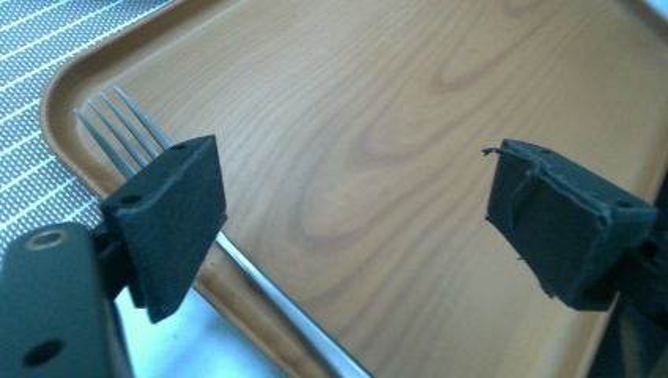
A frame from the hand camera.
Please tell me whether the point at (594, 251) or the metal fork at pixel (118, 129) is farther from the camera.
The metal fork at pixel (118, 129).
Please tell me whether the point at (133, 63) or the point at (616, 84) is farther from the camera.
The point at (616, 84).
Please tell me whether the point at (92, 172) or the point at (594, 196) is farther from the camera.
The point at (92, 172).
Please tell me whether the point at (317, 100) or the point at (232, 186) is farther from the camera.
The point at (317, 100).
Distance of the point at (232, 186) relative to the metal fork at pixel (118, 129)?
0.055 m.
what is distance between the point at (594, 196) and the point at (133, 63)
0.184 m.
